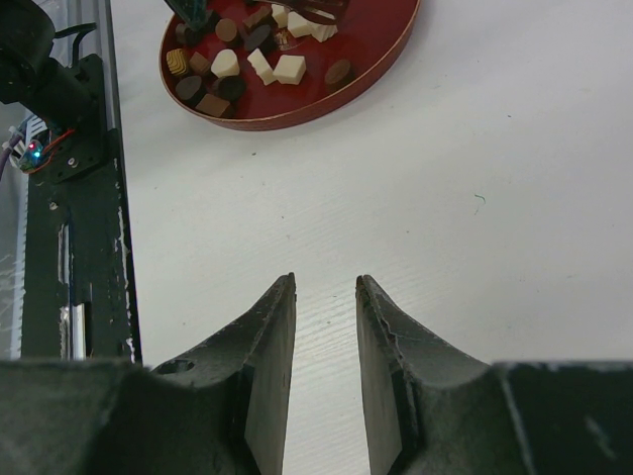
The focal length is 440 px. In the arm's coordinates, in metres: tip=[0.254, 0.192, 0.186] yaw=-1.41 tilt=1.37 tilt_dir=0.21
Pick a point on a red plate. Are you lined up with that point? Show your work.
Red plate: pixel (276, 106)
Spot straight below the gripper: (393, 371)
Gap right in the picture ≈ -0.098 m
Gap up in the picture ≈ 0.261 m
Picture right, in the arm's axes = (cos(yaw), sin(yaw)) = (cos(-1.41), sin(-1.41)) = (0.160, -0.987)
Picture up, in the arm's axes = (-sin(yaw), cos(yaw)) = (0.987, 0.160)
Move = gap right * picture right + gap up * picture up = -0.098 * (0.160, -0.987) + 0.261 * (0.987, 0.160) = (0.242, 0.138) m
Goal = tip + move = (0.254, 0.192) + (0.242, 0.138) = (0.496, 0.330) m
Length of the move = sqrt(0.242^2 + 0.138^2) = 0.279 m
Lined up (within 0.02 m)? 0.279 >= 0.02, so no
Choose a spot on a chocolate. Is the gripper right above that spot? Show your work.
Chocolate: pixel (213, 106)
Spot straight below the gripper: (393, 371)
Gap right in the picture ≈ -0.162 m
Gap up in the picture ≈ 0.265 m
Picture right, in the arm's axes = (cos(yaw), sin(yaw)) = (cos(-1.41), sin(-1.41)) = (0.160, -0.987)
Picture up, in the arm's axes = (-sin(yaw), cos(yaw)) = (0.987, 0.160)
Move = gap right * picture right + gap up * picture up = -0.162 * (0.160, -0.987) + 0.265 * (0.987, 0.160) = (0.236, 0.202) m
Goal = tip + move = (0.254, 0.192) + (0.236, 0.202) = (0.490, 0.394) m
Length of the move = sqrt(0.236^2 + 0.202^2) = 0.311 m
Lined up (within 0.02 m)? 0.311 >= 0.02, so no
